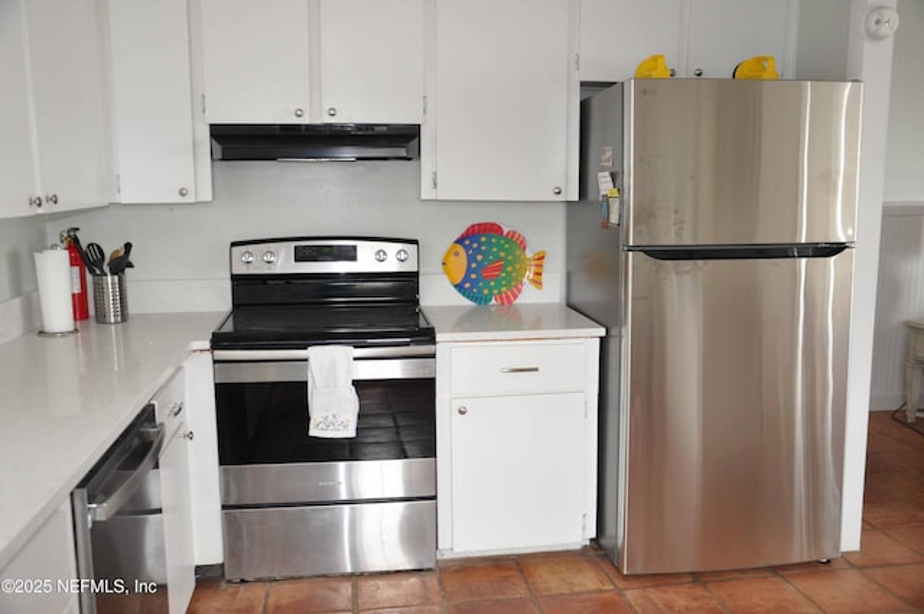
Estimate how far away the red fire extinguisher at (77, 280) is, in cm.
302.5
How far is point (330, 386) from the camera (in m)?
2.73
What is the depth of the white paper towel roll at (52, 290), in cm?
272.9
